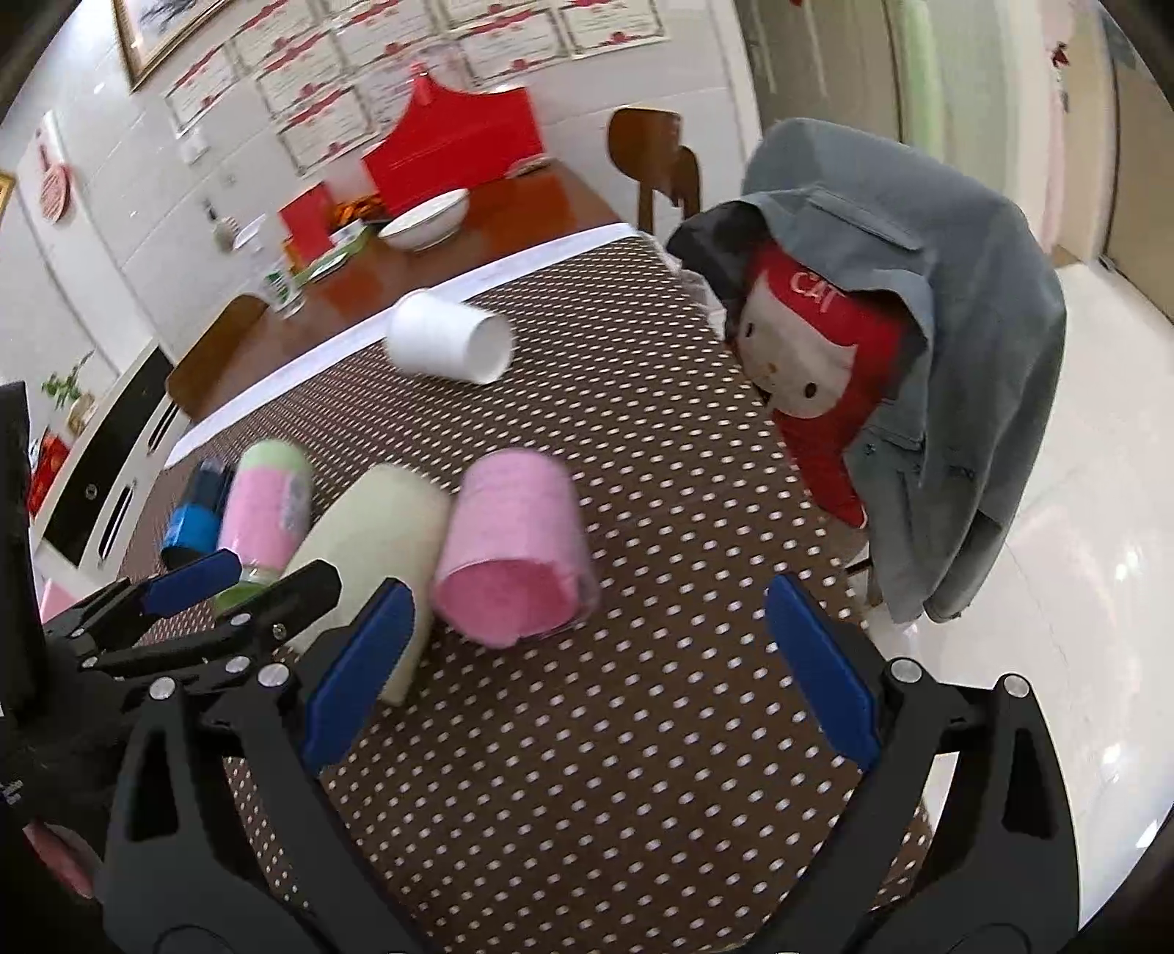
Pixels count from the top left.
Q1. From the camera's point of view, is the white cup at (434, 336) or the white bowl at (434, 220) farther away?
A1. white bowl

Q2. Please check if the pink cup at (515, 574)'s width goes beyond 4in. Yes or no?
A2. no

Q3. What's the distance to the pink cup at (515, 574) from the camera position (inches)?
A3. 6.8

